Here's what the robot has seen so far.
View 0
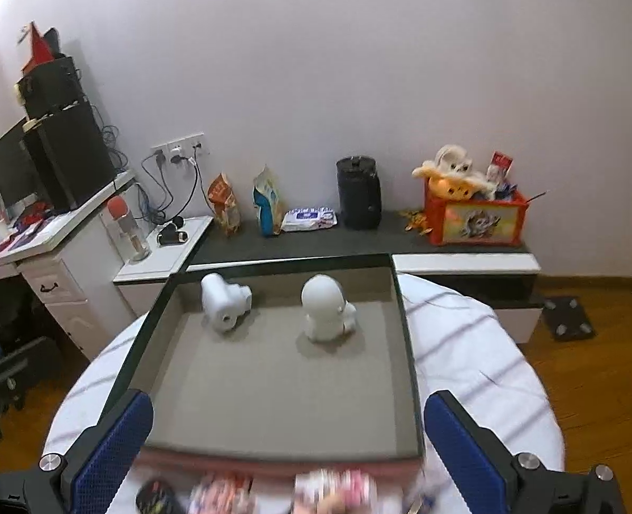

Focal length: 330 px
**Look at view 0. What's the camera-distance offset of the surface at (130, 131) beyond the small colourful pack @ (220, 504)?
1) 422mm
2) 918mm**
2

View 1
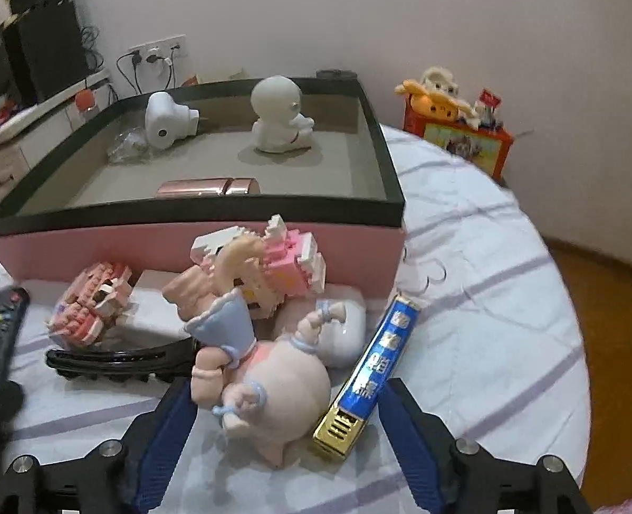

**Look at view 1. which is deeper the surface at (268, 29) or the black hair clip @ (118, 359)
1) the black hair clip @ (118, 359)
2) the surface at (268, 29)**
2

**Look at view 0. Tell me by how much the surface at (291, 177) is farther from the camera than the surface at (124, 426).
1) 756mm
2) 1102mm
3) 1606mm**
2

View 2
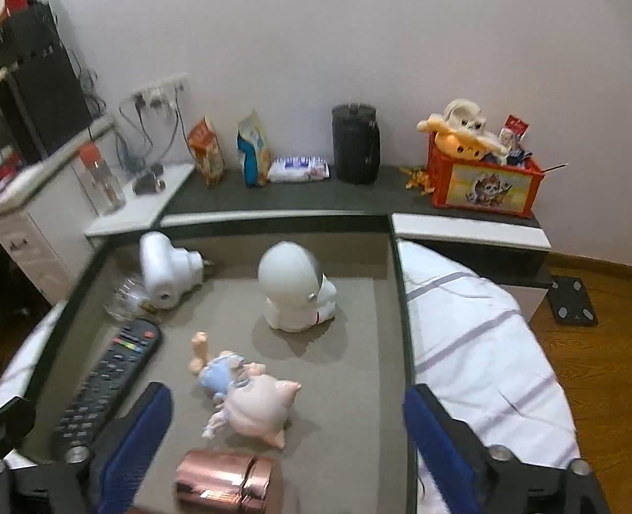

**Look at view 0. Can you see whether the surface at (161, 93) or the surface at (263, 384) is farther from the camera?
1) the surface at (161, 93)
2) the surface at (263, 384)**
1

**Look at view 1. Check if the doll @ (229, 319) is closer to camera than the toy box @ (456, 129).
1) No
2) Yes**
2

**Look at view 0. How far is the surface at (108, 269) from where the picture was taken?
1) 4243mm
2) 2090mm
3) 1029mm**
3

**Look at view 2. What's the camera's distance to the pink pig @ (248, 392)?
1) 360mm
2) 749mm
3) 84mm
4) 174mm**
4

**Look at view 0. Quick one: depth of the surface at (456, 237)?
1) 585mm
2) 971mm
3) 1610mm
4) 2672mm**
2

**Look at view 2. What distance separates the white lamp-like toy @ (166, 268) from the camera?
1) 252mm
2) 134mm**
1

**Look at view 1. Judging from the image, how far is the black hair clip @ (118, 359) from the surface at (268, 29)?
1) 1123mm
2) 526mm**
1

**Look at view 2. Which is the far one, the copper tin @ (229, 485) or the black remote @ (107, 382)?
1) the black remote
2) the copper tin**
1

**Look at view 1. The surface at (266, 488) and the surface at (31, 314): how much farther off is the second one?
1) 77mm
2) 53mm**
2

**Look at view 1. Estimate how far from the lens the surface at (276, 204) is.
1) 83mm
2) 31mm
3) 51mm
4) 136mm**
4

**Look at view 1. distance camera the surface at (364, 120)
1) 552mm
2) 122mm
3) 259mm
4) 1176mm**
3

